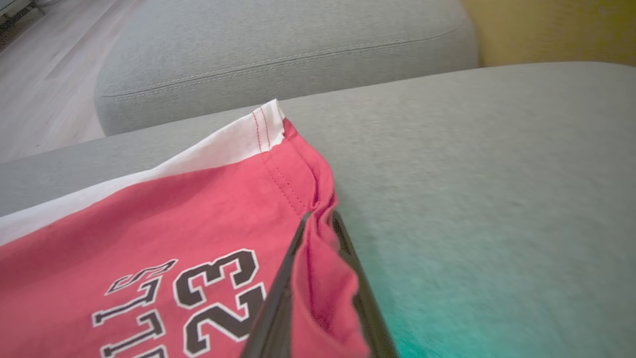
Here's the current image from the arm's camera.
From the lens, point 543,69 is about 18cm away.
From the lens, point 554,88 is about 17cm away.
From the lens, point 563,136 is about 14cm away.
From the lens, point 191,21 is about 33cm away.
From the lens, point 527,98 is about 16cm away.
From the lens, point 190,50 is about 31cm away.
